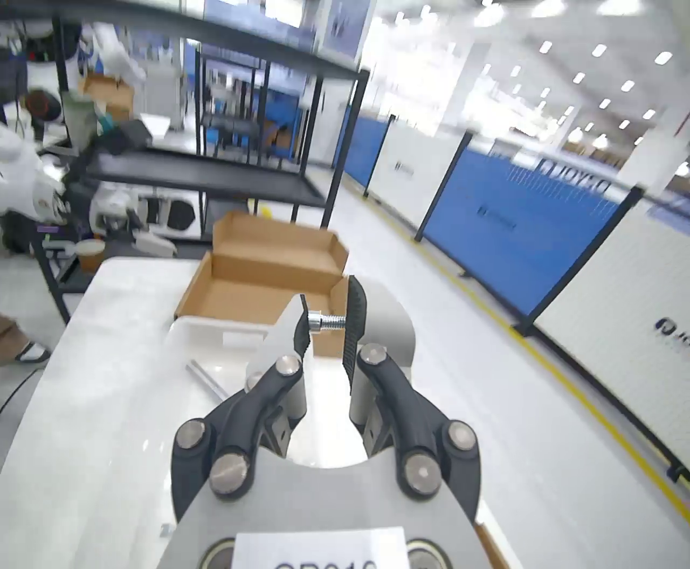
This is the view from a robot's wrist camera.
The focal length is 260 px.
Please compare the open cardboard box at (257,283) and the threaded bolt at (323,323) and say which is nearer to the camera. the threaded bolt
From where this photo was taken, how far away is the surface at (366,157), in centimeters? 322.7 cm
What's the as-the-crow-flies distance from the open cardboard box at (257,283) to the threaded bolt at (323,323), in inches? 20.2 in
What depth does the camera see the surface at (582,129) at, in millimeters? 3114 mm
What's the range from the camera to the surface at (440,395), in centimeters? 110.5 cm
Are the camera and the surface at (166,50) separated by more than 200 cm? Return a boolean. true
